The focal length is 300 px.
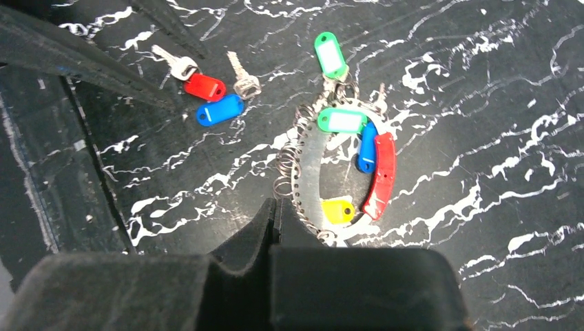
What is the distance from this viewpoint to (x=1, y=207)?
299 mm

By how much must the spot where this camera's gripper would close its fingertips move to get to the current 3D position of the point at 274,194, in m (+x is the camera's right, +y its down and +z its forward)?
(-0.010, 0.007, 0.139)

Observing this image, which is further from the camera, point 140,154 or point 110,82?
point 140,154

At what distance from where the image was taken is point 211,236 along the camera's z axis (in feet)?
0.947

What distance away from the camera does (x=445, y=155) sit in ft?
0.936

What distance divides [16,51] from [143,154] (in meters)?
0.196

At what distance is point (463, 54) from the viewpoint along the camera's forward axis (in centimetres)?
29.2

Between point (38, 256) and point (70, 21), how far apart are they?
244mm

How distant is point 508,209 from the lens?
279mm

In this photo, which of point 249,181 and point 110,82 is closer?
point 110,82

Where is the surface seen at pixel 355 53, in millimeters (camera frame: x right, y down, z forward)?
(62, -115, 297)

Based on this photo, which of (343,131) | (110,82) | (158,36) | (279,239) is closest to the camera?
(279,239)

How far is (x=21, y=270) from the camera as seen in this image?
0.293 meters

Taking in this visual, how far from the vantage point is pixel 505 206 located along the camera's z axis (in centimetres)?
27.9

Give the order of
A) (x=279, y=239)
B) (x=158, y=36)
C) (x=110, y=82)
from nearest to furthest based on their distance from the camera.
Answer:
(x=279, y=239), (x=110, y=82), (x=158, y=36)

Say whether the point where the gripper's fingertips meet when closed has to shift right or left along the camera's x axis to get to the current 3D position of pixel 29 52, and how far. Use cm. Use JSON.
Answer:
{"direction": "left", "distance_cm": 9.2}

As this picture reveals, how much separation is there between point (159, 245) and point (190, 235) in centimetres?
3.2

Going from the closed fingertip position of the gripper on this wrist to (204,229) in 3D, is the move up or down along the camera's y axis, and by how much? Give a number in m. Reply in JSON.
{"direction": "down", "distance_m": 0.042}

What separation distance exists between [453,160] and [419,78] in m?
0.086

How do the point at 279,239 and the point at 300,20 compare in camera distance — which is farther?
the point at 300,20

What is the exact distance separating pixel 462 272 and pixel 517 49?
224mm

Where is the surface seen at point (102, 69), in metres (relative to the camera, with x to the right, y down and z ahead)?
(-0.082, -0.043, 0.128)

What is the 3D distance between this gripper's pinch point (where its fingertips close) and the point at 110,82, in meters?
0.093

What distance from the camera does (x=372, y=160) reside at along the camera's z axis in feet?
0.923

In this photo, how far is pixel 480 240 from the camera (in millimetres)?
278

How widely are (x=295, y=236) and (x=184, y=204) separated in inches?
8.98

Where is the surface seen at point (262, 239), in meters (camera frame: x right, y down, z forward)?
(-0.009, 0.021, 0.089)
